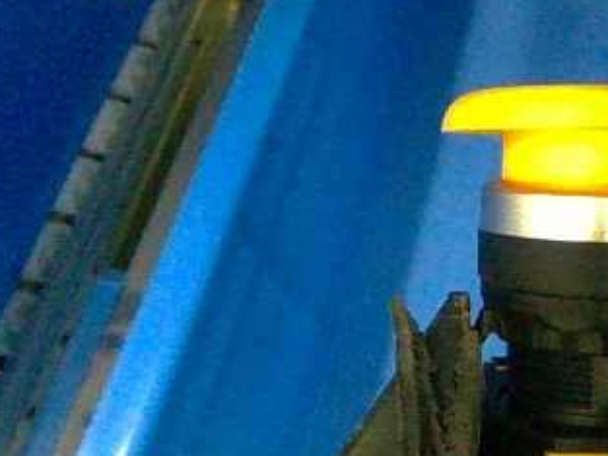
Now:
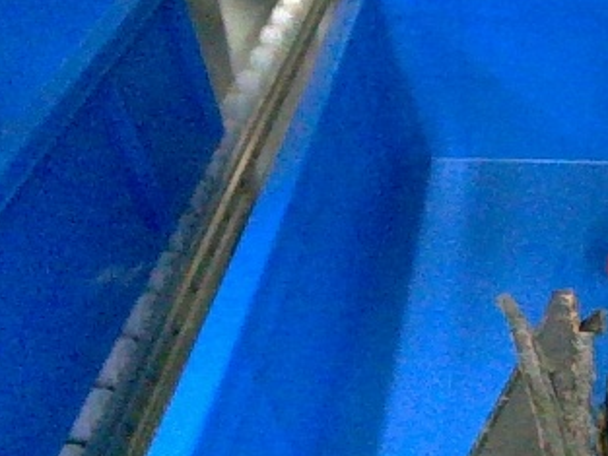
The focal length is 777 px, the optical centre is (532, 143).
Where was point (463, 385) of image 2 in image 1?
hidden
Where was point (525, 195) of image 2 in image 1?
out of view
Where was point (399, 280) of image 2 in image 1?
[443, 73]
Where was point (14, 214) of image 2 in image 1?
out of view
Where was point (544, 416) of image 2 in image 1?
on the gripper
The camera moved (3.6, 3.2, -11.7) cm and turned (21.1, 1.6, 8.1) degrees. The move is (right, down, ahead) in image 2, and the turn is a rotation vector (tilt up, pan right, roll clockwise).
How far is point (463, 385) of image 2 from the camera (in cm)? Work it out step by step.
Match in image 1: hidden, so can't triangulate
Depth ≈ 46.7 cm
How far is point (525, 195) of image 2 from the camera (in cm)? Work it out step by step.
Match in image 1: out of view, so can't triangulate
Depth ≈ 59.4 cm
